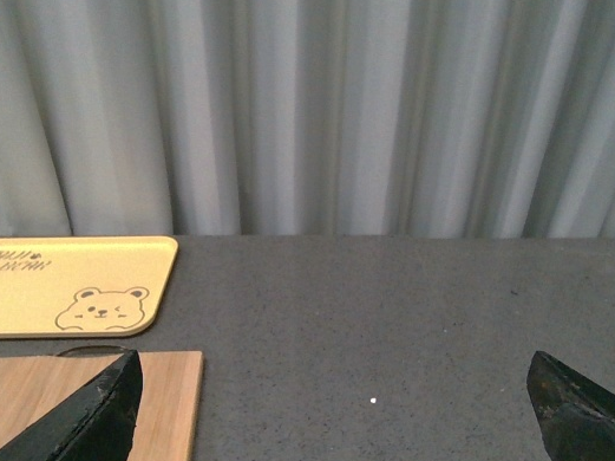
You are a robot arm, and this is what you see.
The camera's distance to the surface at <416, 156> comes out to 29.9 inches.
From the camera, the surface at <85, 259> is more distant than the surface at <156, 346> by 6.3 inches.
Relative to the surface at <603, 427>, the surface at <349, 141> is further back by 25.7 inches.
